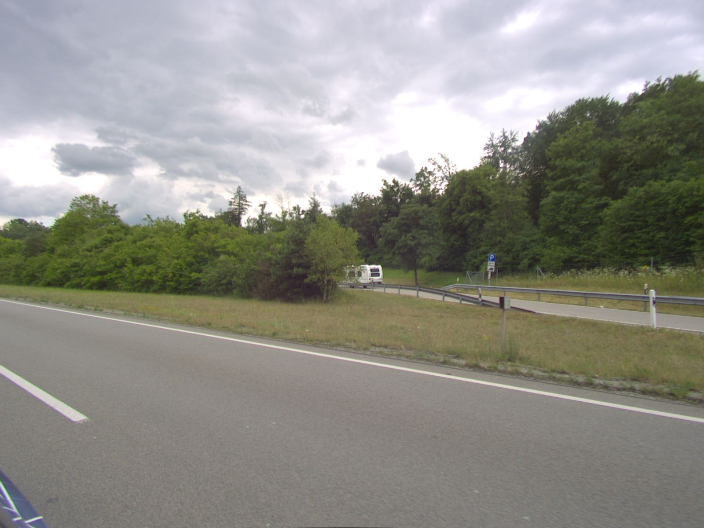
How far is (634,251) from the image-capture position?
1295 inches

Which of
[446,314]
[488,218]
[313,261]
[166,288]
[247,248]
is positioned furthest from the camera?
[488,218]

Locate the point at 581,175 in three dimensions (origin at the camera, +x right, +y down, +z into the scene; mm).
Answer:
(24235, -9127, 46710)

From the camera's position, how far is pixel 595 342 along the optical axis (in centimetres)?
1042

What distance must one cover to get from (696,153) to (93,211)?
72293 mm

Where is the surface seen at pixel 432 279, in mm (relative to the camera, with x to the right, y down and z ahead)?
(10729, 1988, 58882)

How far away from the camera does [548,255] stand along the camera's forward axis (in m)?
43.0

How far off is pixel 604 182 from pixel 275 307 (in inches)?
1599

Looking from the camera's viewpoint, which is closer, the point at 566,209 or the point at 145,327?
the point at 145,327

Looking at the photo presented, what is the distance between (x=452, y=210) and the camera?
196 feet

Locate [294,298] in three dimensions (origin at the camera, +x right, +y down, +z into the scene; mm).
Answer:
(-3379, 1919, 25470)

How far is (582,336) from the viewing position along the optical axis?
11.7 metres

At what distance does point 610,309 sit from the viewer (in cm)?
2100

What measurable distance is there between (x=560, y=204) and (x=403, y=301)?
27.0 m

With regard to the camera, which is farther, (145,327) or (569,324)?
(569,324)

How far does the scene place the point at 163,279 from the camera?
116 feet

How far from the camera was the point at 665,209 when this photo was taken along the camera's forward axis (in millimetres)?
30620

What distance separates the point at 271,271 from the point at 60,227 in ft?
162

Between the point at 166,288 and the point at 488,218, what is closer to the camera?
the point at 166,288

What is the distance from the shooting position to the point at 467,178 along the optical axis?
5525 centimetres

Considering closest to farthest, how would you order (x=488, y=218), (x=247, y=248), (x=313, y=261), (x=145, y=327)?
(x=145, y=327)
(x=313, y=261)
(x=247, y=248)
(x=488, y=218)

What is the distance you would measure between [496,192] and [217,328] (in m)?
46.7

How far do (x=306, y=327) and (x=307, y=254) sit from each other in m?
11.6
